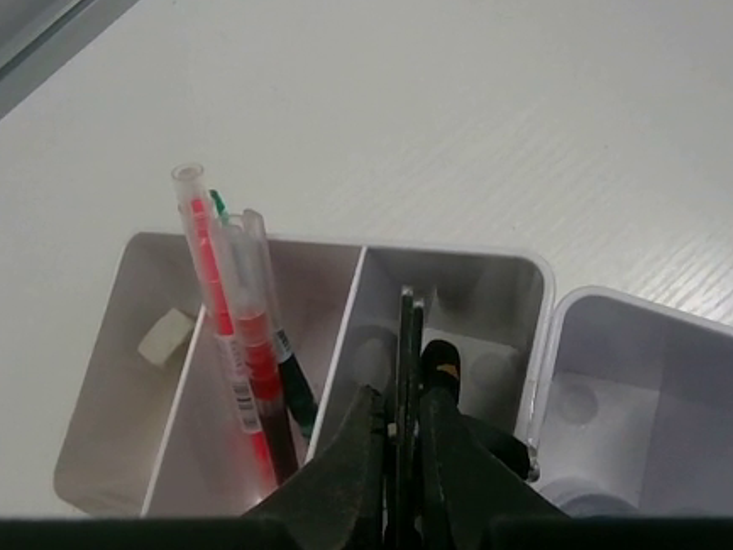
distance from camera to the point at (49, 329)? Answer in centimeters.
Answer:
approx. 31.2 centimeters
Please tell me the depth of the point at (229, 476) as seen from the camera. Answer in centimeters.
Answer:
approx. 22.4 centimeters
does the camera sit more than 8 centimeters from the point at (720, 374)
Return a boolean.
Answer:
true
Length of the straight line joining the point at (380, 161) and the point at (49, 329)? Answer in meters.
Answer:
approx. 0.168 meters
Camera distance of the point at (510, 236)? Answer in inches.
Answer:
approx. 10.9 inches
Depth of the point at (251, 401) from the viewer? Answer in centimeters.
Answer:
approx. 21.3 centimeters
